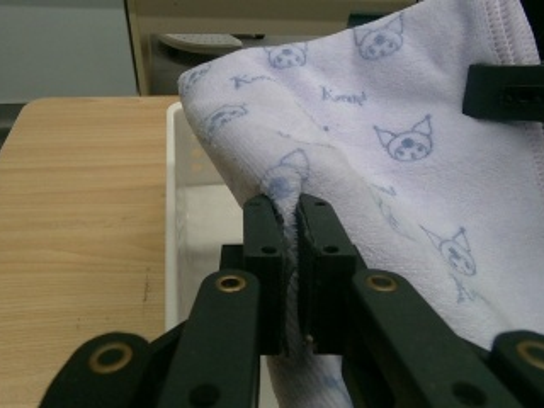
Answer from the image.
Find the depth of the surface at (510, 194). Maybe 0.178 metres.
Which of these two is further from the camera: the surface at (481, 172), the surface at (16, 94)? The surface at (16, 94) is further away.
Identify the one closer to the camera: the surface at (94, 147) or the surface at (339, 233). That would be the surface at (339, 233).
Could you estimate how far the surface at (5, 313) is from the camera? It's roughly 0.235 metres from the lens.
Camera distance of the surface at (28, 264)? Its depth is about 0.263 metres.
